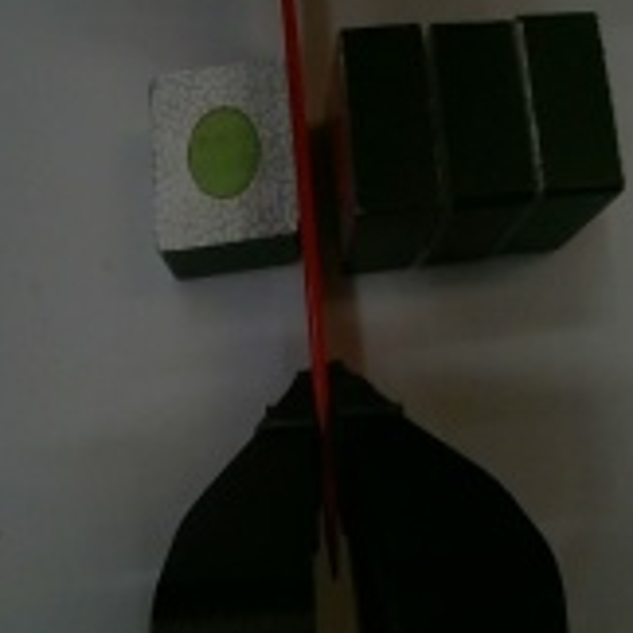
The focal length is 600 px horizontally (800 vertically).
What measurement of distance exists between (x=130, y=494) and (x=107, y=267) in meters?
0.044

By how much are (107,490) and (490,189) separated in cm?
10.6

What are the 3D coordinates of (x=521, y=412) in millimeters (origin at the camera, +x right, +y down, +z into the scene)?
(54, 19, 159)

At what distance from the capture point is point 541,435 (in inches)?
6.24

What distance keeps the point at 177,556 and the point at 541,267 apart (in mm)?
121

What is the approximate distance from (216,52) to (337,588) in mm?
110

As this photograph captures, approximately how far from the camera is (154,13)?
16.4cm

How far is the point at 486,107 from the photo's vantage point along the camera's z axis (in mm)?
129

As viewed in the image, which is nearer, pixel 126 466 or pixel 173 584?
pixel 173 584

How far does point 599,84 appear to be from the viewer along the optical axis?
13.0 centimetres

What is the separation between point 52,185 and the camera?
0.156 meters

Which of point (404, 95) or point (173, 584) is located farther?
point (404, 95)

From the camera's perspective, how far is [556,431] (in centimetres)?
15.9

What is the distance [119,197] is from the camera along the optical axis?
15.8cm

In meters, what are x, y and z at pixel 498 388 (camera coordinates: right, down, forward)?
(0.048, 0.014, 0.159)

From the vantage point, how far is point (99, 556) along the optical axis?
5.82 inches

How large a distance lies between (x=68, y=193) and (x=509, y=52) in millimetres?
111

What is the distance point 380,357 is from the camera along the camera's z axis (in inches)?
6.22

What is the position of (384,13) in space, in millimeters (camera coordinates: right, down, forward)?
(19, -64, 170)

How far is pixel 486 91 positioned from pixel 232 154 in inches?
2.26

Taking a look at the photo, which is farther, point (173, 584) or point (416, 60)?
point (416, 60)
